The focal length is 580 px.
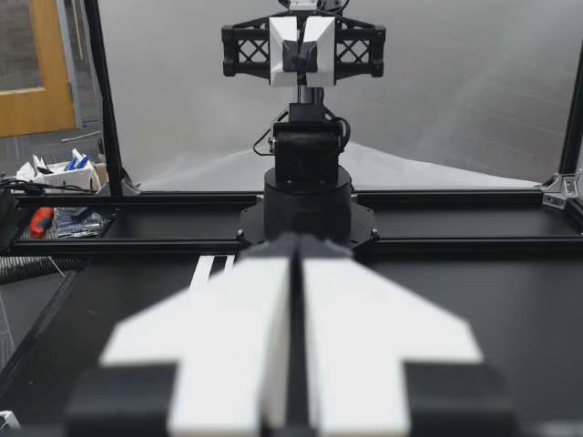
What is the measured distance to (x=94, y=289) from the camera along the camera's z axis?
697 mm

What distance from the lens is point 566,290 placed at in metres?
0.68

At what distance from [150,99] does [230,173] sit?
0.18 meters

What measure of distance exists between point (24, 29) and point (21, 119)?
390mm

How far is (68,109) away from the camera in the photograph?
2615 mm

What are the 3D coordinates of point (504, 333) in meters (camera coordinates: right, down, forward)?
(0.227, 0.113, 0.612)

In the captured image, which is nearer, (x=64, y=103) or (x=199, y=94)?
(x=199, y=94)

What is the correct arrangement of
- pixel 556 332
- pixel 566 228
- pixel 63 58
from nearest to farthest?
1. pixel 556 332
2. pixel 566 228
3. pixel 63 58

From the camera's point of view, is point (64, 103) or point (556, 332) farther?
point (64, 103)

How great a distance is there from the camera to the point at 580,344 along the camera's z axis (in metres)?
0.59

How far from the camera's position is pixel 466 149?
1.01 metres

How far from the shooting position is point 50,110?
2601 millimetres

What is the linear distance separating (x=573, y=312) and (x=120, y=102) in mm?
736

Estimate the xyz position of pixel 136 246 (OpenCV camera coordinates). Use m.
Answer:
(-0.202, 0.026, 0.770)

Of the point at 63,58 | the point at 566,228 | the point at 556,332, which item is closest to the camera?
the point at 556,332

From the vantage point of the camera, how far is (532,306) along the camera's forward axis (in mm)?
655

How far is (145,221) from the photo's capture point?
873 mm

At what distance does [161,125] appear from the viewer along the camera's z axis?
0.98 m

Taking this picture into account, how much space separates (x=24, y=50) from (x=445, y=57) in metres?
2.14

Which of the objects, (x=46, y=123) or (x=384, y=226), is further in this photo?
(x=46, y=123)

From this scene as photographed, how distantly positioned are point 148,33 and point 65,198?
0.29m

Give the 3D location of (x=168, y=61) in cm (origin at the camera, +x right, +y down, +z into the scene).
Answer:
(-19.3, -26.6, 93.0)

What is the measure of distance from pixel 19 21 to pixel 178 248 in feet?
7.01
